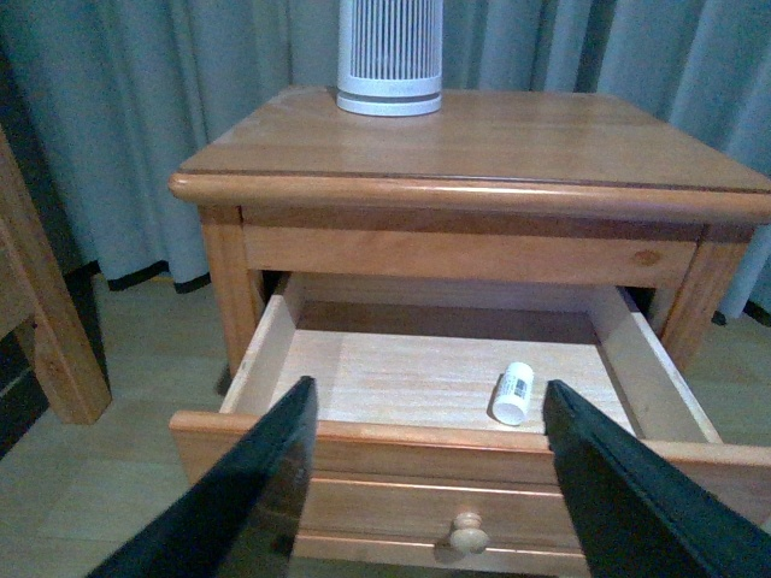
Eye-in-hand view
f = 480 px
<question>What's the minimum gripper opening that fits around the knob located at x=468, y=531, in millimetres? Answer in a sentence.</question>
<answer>The knob located at x=468, y=531 is roughly 22 mm across.</answer>
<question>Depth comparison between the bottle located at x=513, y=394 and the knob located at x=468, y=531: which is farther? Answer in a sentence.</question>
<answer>For the bottle located at x=513, y=394 versus the knob located at x=468, y=531, the deeper object is the bottle.</answer>
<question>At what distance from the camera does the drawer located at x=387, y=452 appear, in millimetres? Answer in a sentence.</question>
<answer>In this image, the depth of the drawer located at x=387, y=452 is roughly 285 mm.</answer>
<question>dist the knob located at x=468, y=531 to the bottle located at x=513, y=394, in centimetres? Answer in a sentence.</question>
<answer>The distance separating the knob located at x=468, y=531 and the bottle located at x=513, y=394 is roughly 14.3 cm.</answer>
